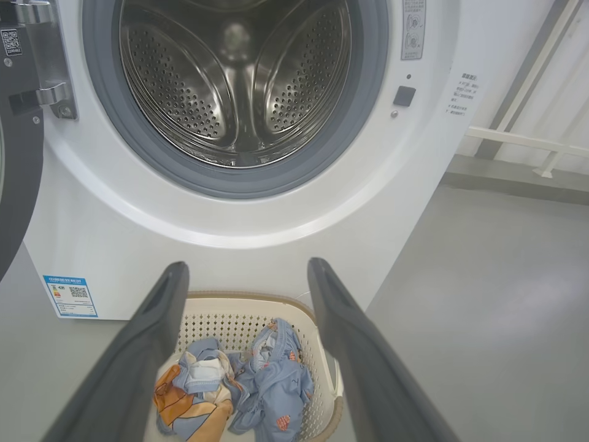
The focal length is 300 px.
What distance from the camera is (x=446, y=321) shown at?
729 mm

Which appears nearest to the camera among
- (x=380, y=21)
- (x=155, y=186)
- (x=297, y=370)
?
(x=380, y=21)

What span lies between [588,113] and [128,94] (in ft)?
5.57

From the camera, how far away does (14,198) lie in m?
0.24

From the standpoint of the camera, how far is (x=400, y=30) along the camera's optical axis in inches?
13.05

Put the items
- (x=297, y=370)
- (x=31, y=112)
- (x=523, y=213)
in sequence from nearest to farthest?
(x=31, y=112), (x=297, y=370), (x=523, y=213)

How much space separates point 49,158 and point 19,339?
1.199 ft

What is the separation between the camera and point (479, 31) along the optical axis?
336 millimetres

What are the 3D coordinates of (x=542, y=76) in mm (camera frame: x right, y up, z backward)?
(930, 545, -1218)

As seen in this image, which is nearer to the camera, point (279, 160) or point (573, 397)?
point (279, 160)

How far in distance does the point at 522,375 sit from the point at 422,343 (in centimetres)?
20.1

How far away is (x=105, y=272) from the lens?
1.467 ft

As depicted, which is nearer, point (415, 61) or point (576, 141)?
point (415, 61)

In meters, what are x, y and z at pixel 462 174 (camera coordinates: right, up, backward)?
(0.696, 0.194, -1.360)

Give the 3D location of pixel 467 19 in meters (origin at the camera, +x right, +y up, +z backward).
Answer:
(0.177, 0.207, -0.326)

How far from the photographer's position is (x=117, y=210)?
37.8cm

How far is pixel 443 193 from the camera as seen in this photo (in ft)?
4.16

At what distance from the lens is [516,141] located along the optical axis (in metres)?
1.40

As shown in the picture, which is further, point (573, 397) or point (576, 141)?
point (576, 141)

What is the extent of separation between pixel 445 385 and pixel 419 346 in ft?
0.26

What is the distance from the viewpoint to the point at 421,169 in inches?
17.01

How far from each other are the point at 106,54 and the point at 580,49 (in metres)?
1.55

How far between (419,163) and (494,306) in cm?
56.9
